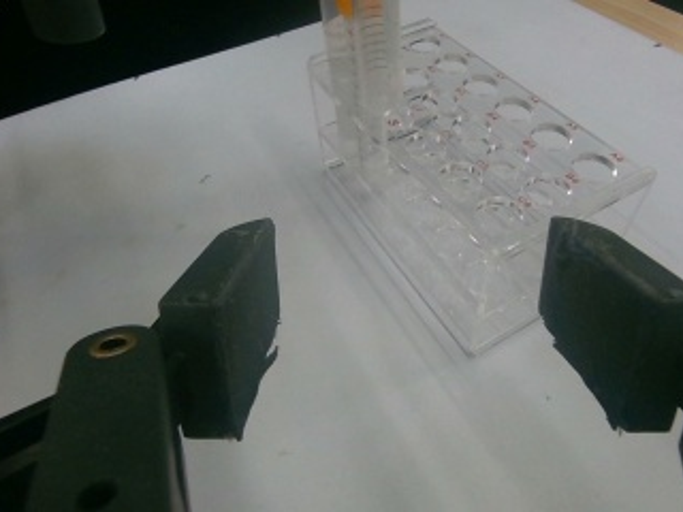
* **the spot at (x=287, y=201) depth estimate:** 0.279 meters
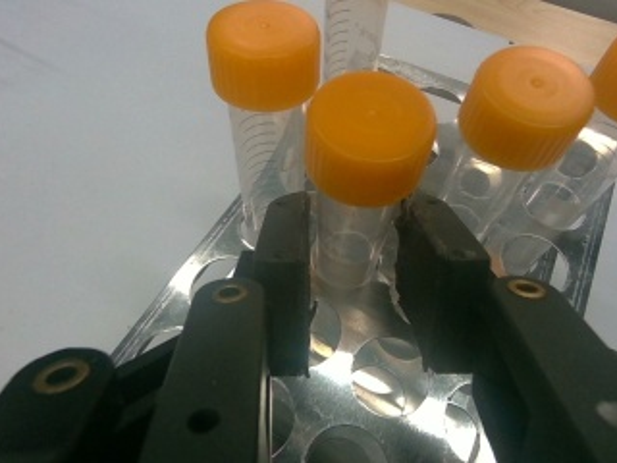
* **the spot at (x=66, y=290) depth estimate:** 0.188 meters
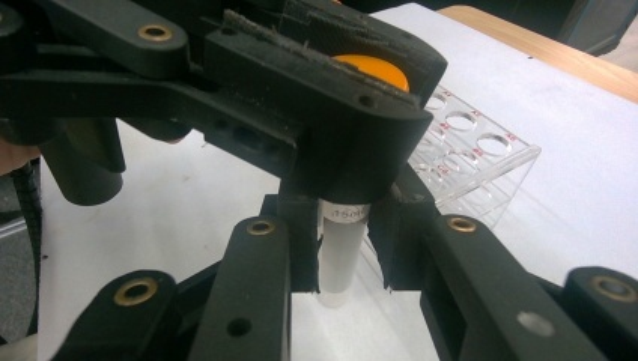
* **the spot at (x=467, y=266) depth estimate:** 0.068 meters
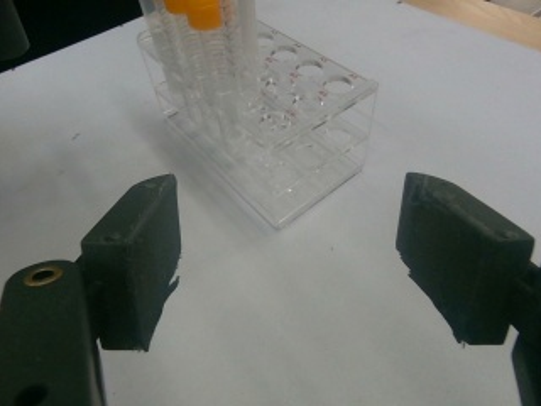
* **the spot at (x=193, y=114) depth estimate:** 0.262 meters
